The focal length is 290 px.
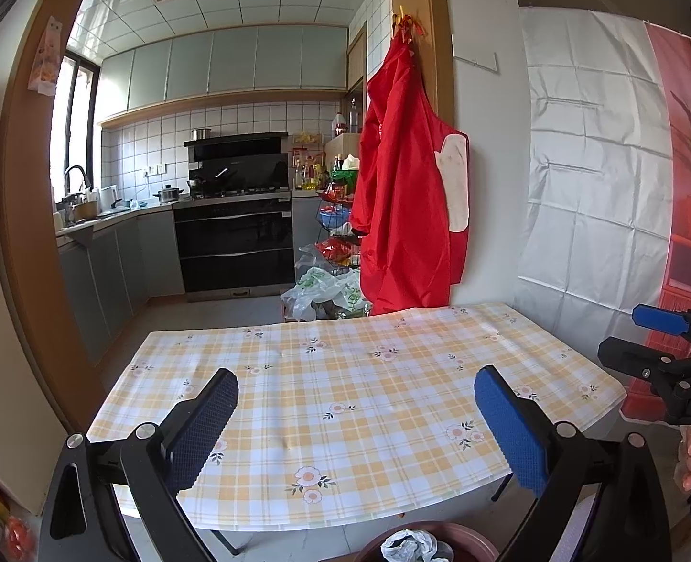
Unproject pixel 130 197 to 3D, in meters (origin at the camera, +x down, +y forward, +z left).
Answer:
(-0.786, 2.146, 2.032)

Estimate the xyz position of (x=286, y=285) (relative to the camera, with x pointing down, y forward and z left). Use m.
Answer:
(0.036, 2.256, 0.462)

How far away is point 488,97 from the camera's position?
0.715 meters

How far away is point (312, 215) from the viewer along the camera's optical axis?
2078mm

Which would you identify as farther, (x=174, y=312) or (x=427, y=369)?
(x=174, y=312)

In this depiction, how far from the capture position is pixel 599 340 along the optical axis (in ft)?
2.380

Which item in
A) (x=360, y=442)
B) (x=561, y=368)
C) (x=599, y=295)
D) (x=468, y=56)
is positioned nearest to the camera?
(x=360, y=442)

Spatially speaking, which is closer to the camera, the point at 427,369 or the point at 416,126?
the point at 427,369

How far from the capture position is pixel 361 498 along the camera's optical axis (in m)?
0.337

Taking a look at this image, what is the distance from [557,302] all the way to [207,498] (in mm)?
1130

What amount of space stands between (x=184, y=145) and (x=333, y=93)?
131.3 centimetres

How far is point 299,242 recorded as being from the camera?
2.123 metres

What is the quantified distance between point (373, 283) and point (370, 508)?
2.630 feet

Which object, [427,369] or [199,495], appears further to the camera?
[427,369]

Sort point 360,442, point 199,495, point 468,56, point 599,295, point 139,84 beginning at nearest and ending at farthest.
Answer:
point 199,495 < point 360,442 < point 468,56 < point 599,295 < point 139,84

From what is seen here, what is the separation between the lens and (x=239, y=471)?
37.0 centimetres

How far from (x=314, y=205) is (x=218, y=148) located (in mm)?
1047

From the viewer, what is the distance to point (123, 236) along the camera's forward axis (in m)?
1.545

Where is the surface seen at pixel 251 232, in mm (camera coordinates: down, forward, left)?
(-352, 2054, 689)

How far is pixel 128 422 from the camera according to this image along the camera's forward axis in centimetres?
41.8

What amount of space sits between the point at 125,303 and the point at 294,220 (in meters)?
1.343

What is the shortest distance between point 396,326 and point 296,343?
283 mm

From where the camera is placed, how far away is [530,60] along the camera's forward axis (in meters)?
0.674
